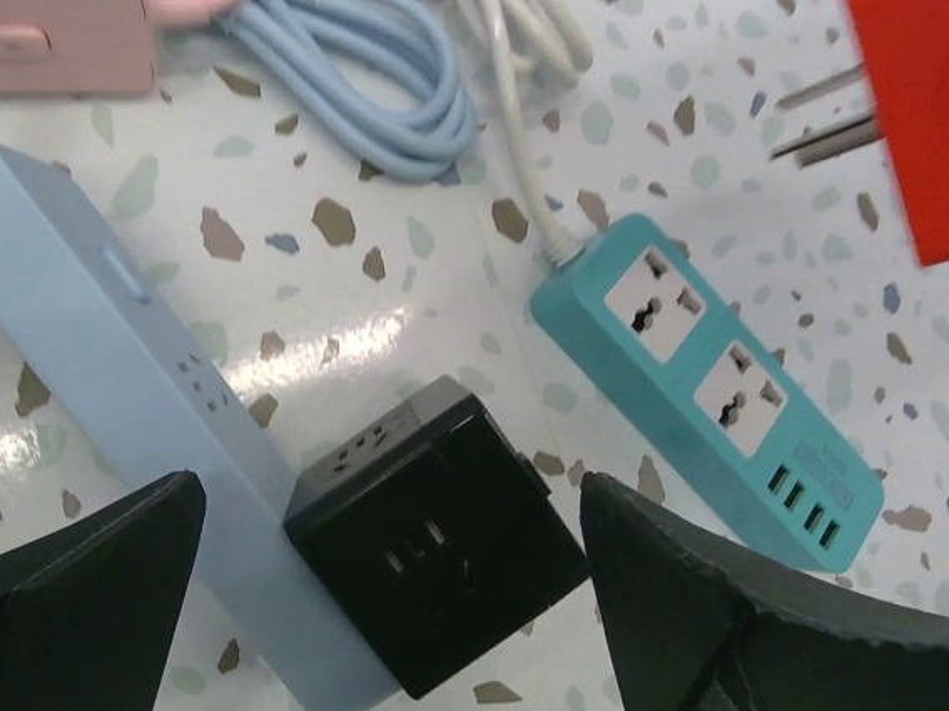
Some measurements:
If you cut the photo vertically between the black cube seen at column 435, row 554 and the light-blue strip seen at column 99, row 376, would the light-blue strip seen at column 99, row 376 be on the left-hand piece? yes
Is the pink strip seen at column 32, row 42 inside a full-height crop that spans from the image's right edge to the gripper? no
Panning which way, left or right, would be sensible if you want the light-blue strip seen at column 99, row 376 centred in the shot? left
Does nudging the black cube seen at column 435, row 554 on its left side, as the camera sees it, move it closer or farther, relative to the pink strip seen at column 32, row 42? farther
